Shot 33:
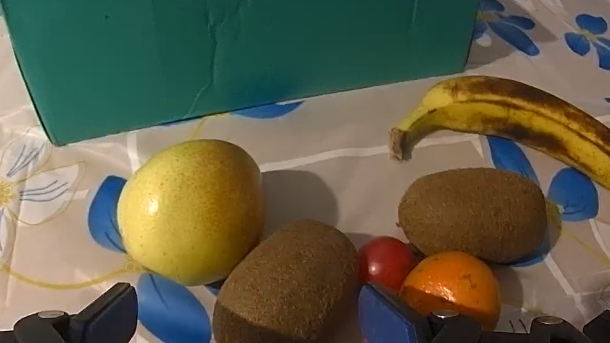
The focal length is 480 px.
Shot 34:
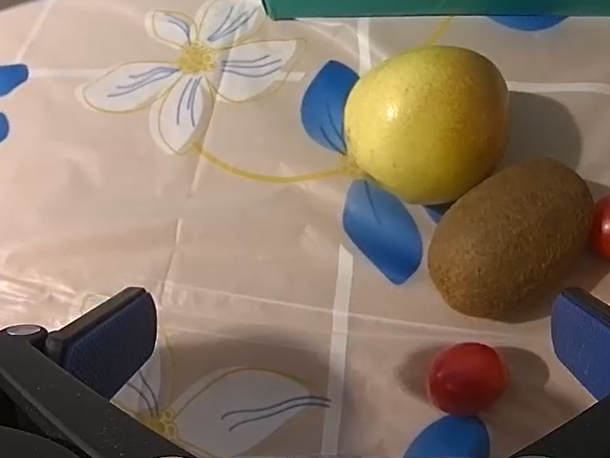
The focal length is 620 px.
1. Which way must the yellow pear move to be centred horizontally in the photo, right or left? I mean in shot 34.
left
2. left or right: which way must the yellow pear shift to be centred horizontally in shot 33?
right
